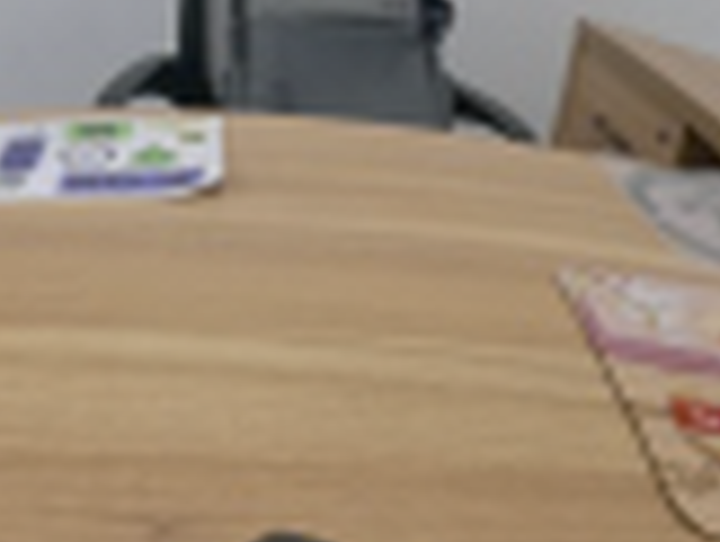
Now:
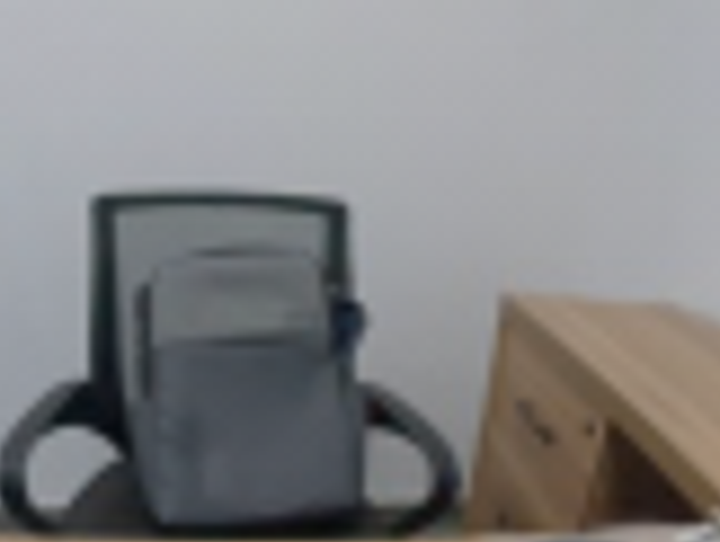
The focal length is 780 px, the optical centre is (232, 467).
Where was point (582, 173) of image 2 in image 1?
out of view
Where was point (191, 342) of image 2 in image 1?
[285, 16]
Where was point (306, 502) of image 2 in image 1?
hidden
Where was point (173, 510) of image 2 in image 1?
hidden
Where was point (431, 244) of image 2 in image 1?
out of view
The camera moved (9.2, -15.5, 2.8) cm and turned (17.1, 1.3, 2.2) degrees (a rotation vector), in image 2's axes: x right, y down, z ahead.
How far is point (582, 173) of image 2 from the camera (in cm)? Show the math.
Match in image 1: out of view, so can't triangulate
Depth ≈ 154.4 cm
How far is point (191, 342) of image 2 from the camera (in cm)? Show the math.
Match in image 1: (285, 16)
Lens distortion: too large to triangulate
Depth ≈ 112.2 cm
